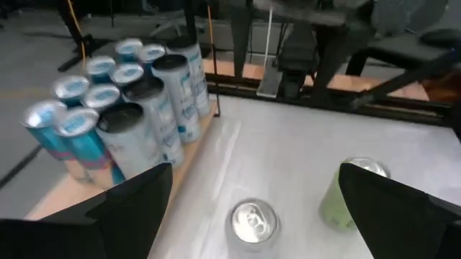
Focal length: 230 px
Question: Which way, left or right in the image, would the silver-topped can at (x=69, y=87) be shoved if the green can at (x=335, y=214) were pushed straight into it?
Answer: left

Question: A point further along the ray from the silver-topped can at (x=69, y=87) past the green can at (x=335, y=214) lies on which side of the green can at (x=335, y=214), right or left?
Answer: right

